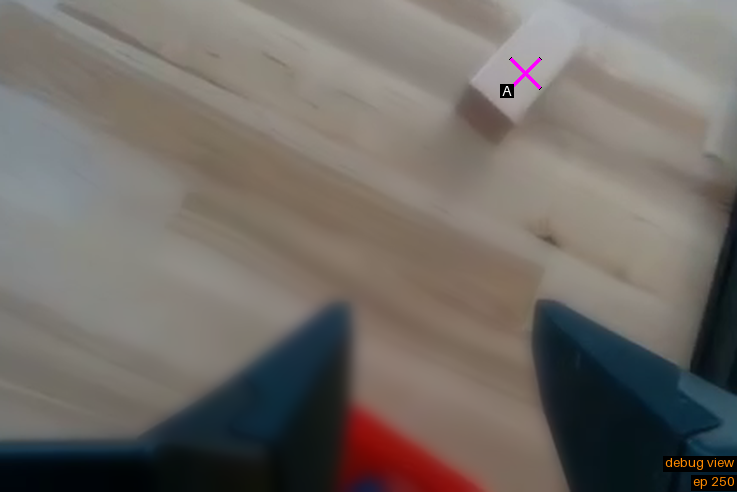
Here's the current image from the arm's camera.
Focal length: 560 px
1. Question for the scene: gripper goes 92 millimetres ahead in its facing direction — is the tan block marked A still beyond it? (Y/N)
Y
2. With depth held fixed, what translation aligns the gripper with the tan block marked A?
Right by 50 millimetres, up by 31 millimetres
